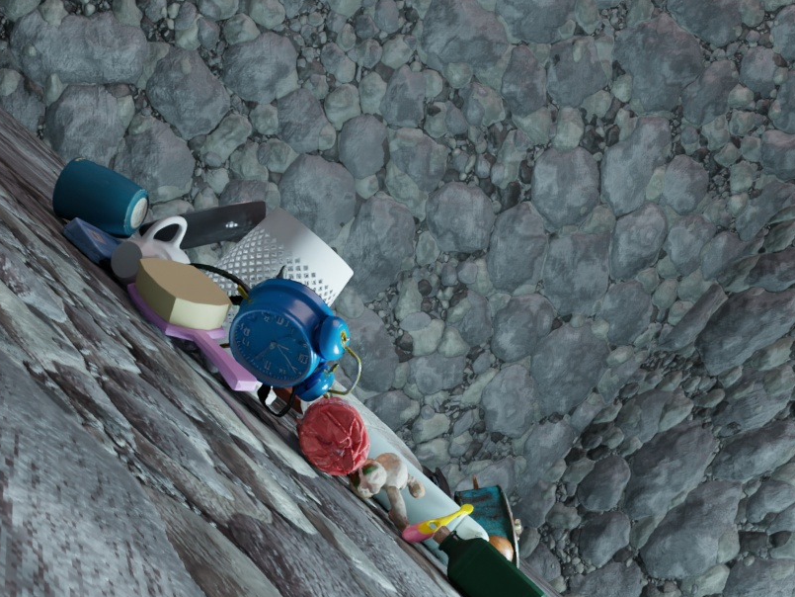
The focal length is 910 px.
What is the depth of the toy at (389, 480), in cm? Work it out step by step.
Edges: (350, 476), (408, 524)
Real size parallel to the image plane ~ 8.7 cm
Size in pixels = sqrt((408 - 350)**2 + (524 - 476)**2) = 75 px
Distance = focal length * real size / size in pixels = 910 * 8.7 / 75 = 105.6 cm
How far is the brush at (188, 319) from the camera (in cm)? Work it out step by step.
Edges: (136, 281), (261, 385)
Real size parallel to the image plane ~ 17.2 cm
Size in pixels = sqrt((261 - 136)**2 + (385 - 281)**2) = 163 px
Distance = focal length * real size / size in pixels = 910 * 17.2 / 163 = 96.0 cm
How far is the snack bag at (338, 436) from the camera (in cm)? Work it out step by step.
Edges: (334, 397), (334, 476)
Real size parallel to the image plane ~ 8.9 cm
Size in pixels = 476 - 397 = 79 px
Distance = focal length * real size / size in pixels = 910 * 8.9 / 79 = 102.5 cm
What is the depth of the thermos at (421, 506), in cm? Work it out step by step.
Edges: (370, 426), (478, 537)
Real size parallel to the image plane ~ 19.7 cm
Size in pixels = sqrt((478 - 370)**2 + (537 - 426)**2) = 155 px
Distance = focal length * real size / size in pixels = 910 * 19.7 / 155 = 115.7 cm
